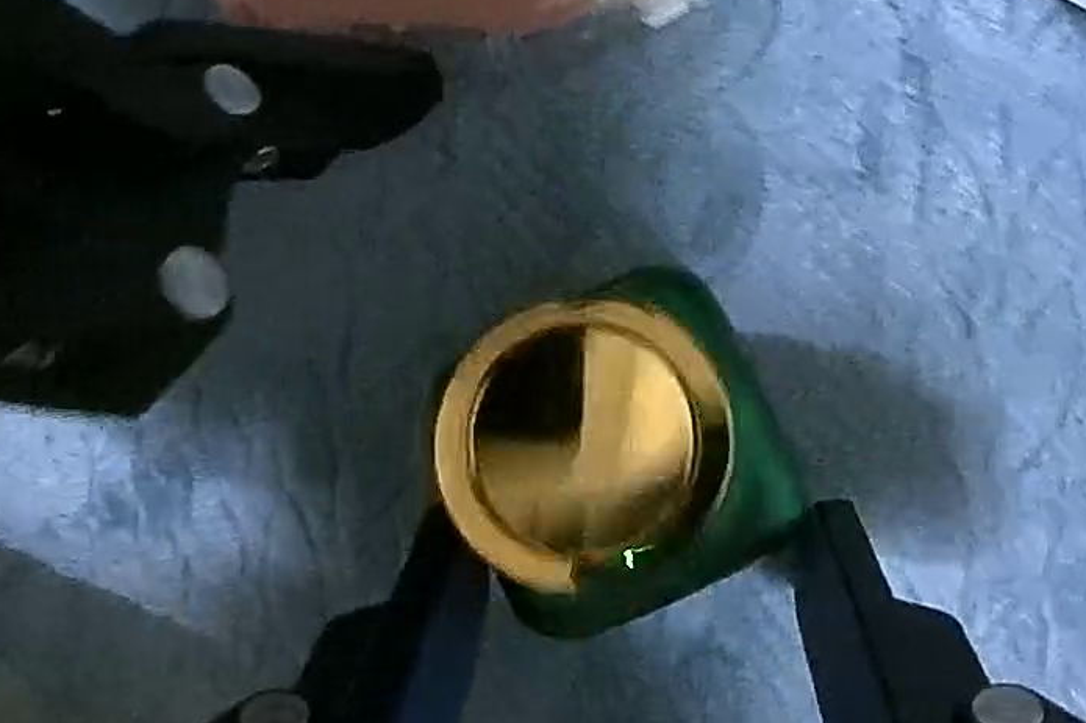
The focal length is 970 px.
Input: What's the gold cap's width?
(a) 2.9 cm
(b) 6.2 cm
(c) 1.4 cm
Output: (a) 2.9 cm
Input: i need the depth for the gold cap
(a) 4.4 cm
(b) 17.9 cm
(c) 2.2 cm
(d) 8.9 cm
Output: (d) 8.9 cm
